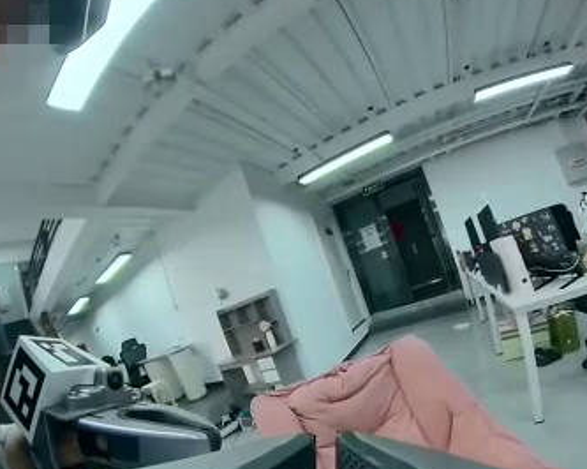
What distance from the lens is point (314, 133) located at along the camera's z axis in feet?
10.960

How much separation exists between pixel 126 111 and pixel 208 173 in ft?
4.740

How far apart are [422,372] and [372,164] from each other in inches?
168.62

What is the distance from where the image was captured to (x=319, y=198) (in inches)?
203.01

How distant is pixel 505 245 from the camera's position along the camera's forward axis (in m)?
1.179

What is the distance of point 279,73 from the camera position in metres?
2.265

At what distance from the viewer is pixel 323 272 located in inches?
158.28

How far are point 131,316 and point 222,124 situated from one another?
13.015ft

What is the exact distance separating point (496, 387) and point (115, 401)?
7.804ft

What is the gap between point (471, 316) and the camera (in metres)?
3.389

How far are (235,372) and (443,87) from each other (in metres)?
4.167

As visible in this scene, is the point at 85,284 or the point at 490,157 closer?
the point at 490,157

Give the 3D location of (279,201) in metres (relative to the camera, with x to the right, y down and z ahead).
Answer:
(-0.197, -0.456, 3.788)

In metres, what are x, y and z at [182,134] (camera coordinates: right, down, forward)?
(-1.073, -0.992, 2.572)

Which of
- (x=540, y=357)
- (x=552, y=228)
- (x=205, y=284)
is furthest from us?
(x=205, y=284)

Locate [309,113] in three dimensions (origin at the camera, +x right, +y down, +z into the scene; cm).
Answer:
(15.2, -133.2, 292.9)

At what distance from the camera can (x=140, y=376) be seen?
3.868 meters

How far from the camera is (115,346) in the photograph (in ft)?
16.242

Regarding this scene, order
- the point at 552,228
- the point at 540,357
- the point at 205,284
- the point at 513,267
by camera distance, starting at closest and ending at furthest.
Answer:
the point at 552,228 → the point at 513,267 → the point at 540,357 → the point at 205,284

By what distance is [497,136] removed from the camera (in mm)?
3927

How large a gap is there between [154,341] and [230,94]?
13.101 ft

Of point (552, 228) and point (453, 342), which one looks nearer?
point (552, 228)

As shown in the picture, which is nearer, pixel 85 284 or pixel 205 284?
pixel 205 284
